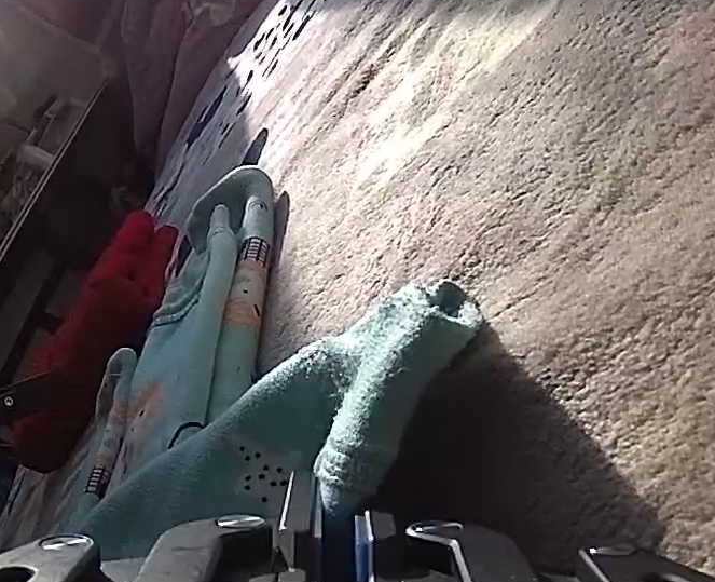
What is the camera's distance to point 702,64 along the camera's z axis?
14.0 centimetres

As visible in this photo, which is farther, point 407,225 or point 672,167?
point 407,225

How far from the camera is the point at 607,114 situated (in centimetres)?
16.4

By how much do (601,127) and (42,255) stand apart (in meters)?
2.378

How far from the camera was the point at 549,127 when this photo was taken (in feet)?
0.603

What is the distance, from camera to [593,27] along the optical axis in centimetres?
18.6

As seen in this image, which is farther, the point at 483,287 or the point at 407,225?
the point at 407,225

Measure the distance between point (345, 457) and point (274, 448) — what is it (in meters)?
0.048

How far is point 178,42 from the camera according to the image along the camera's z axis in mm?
1534

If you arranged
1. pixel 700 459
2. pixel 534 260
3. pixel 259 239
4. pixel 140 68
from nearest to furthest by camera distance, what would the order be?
pixel 700 459, pixel 534 260, pixel 259 239, pixel 140 68

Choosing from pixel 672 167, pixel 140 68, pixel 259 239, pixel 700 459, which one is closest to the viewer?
pixel 700 459

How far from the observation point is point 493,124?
0.213 metres

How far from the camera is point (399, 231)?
0.235 m

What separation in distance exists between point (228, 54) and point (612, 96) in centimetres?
126.3

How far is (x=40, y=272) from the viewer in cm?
230.0

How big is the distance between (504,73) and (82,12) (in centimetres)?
194.2

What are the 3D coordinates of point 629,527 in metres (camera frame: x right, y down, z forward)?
(0.038, 0.032, 0.103)

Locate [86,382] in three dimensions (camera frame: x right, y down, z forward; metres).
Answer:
(-0.208, 0.070, 0.591)

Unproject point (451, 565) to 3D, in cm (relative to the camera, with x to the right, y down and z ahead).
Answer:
(1.1, 3.3, 9.2)

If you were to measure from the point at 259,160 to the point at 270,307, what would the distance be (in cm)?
18.8

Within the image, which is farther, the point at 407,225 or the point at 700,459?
the point at 407,225

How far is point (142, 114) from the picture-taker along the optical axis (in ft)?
5.774

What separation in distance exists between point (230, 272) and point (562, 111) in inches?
7.25
